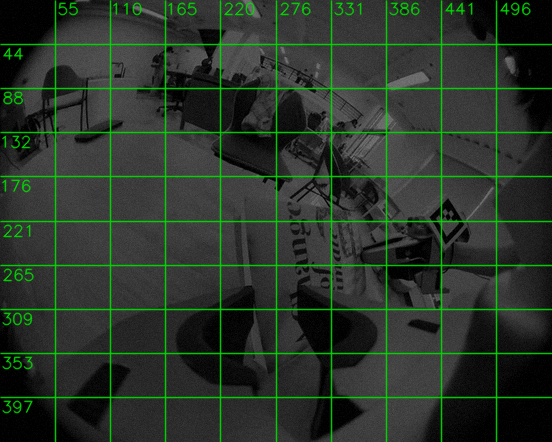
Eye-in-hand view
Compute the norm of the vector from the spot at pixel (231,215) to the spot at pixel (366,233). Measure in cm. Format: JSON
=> {"value_cm": 256.0}
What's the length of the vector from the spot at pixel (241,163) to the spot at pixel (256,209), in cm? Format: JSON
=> {"value_cm": 45.0}
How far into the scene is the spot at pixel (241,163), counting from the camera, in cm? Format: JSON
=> {"value_cm": 48.2}
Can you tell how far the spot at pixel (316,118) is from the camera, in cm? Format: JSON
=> {"value_cm": 335.2}
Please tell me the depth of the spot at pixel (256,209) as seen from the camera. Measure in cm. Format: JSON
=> {"value_cm": 11.4}
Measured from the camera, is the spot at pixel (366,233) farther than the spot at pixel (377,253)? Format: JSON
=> {"value": true}
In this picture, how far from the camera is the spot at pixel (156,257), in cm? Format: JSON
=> {"value_cm": 11.5}
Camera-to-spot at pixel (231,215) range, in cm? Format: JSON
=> {"value_cm": 21.3}
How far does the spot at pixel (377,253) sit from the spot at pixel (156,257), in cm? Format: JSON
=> {"value_cm": 31.7}
